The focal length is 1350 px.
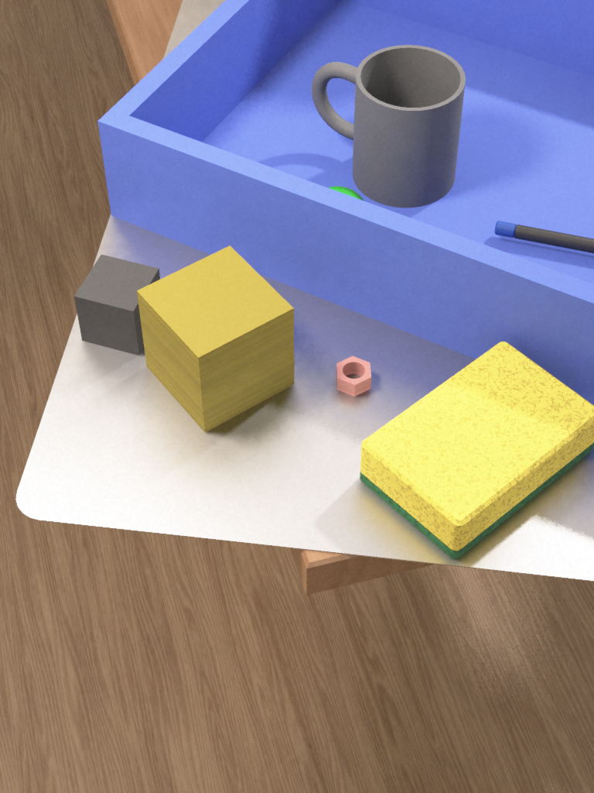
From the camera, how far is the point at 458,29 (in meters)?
0.991

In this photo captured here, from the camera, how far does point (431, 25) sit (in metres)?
1.001

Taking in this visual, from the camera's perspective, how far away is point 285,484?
0.727m

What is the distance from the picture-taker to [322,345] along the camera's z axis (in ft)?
2.606

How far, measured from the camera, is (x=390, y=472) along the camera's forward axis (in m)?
0.697

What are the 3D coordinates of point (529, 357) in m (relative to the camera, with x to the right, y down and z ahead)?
(0.131, -0.022, 0.763)

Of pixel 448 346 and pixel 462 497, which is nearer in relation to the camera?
pixel 462 497

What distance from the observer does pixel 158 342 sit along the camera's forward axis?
0.747 meters

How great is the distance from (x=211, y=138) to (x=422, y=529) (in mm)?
347

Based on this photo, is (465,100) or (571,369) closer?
(571,369)

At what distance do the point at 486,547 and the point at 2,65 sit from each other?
66.87 inches

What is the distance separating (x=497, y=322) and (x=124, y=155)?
0.820 ft

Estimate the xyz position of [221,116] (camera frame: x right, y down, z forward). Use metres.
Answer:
(-0.052, -0.191, 0.926)

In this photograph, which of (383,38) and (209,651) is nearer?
(383,38)

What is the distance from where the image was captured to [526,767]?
1.382m

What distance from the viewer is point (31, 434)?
65.86 inches

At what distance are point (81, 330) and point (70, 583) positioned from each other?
0.792 metres
